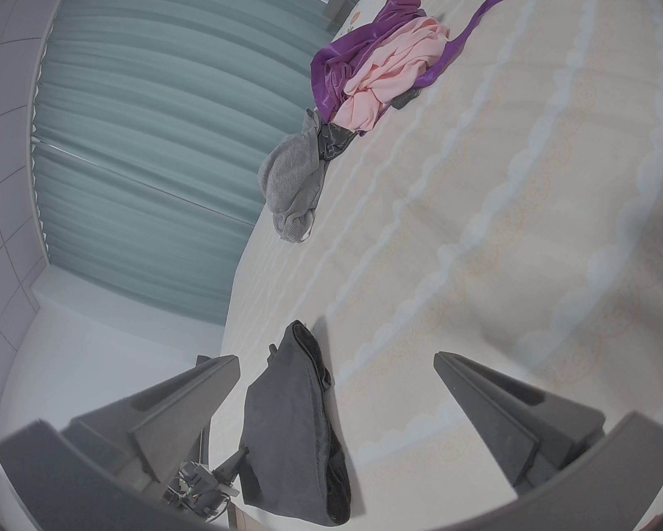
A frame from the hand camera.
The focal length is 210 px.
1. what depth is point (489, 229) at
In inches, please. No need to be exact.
~5 inches.
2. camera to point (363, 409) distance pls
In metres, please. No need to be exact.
~0.16 metres.
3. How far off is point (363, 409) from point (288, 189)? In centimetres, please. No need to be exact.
~38 centimetres.
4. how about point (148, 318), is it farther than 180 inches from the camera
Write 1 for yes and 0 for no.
0
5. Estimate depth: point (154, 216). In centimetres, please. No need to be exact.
~149 centimetres.
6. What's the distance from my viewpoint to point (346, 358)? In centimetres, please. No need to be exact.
~21 centimetres.
